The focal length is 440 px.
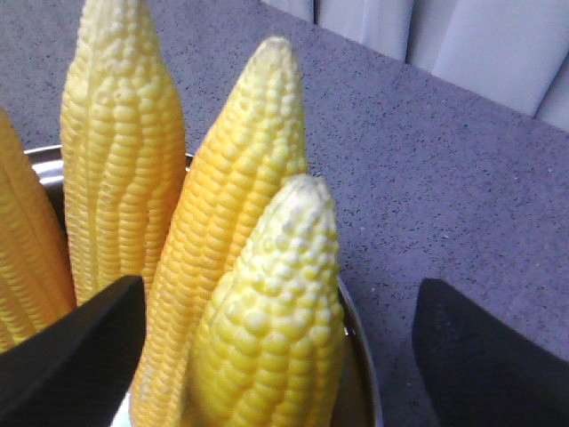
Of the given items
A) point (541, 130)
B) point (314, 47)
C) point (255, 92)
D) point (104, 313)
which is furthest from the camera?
point (314, 47)

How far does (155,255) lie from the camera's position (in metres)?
0.18

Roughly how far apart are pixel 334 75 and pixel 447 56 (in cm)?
11.2

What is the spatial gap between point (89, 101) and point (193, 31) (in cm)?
41.3

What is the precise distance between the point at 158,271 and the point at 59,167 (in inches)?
3.16

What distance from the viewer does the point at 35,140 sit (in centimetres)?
40.7

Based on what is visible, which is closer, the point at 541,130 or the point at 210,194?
the point at 210,194

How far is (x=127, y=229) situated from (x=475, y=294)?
0.840 feet

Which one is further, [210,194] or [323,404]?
[210,194]

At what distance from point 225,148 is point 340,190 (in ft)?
0.81

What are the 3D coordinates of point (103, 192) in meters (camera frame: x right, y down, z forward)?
(-0.066, -0.003, 0.161)

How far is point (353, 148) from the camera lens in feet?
1.34

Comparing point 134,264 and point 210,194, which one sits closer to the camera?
point 210,194

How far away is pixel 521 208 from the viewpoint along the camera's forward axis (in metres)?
0.37

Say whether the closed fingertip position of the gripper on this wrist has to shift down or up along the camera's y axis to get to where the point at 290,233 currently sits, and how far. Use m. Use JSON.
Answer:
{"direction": "up", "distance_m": 0.021}

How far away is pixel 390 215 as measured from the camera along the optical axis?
36.5 centimetres

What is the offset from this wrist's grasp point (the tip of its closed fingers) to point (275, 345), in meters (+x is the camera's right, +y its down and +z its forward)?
(-0.002, 0.006, -0.010)

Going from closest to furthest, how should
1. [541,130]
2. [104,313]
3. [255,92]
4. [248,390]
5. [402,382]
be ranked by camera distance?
1. [104,313]
2. [248,390]
3. [255,92]
4. [402,382]
5. [541,130]

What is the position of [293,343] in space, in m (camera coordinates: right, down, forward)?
(0.002, 0.036, 0.111)

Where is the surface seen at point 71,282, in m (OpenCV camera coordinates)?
(-0.093, 0.036, 0.196)

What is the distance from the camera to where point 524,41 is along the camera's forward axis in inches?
14.36

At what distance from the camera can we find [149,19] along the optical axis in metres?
0.14

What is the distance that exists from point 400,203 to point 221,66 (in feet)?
0.81

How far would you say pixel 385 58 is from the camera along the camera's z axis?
18.96 inches

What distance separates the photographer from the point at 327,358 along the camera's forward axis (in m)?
0.12

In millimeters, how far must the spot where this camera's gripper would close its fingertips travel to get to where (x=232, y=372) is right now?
20

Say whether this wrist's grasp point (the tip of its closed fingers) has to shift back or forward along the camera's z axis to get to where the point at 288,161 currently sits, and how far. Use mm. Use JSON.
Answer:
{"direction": "forward", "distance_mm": 21}
